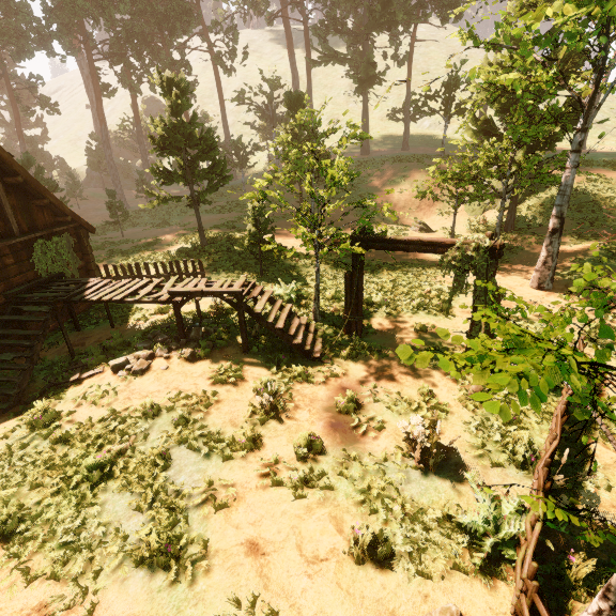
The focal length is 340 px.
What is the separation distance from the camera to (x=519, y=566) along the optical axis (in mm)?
4521

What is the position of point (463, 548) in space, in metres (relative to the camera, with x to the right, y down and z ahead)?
(2.42, 3.76, 5.35)

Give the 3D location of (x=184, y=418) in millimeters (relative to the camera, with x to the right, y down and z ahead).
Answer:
(-2955, 2646, 7970)

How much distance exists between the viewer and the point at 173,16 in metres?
29.4

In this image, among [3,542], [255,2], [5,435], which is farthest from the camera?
[255,2]

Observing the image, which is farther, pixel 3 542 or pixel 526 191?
pixel 526 191

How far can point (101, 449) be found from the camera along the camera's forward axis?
7238 millimetres

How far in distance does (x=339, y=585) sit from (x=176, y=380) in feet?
20.7

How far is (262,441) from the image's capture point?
7552 mm

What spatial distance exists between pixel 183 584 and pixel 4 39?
3969 cm

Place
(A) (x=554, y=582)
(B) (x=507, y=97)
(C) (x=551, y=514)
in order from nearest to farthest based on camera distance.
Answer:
(C) (x=551, y=514), (A) (x=554, y=582), (B) (x=507, y=97)

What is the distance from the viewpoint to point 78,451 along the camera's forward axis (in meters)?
7.19

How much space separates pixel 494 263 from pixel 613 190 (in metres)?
24.1

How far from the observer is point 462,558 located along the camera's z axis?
205 inches

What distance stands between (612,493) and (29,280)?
17244mm

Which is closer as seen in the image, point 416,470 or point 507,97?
point 416,470

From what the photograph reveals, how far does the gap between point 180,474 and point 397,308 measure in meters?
9.32

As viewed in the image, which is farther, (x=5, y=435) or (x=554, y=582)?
(x=5, y=435)

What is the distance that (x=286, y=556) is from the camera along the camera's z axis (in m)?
5.25

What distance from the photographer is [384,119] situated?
5523cm

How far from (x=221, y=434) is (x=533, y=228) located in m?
25.7

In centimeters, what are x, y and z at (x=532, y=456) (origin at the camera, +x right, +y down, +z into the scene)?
(433, 288, 674)

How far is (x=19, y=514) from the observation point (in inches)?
230
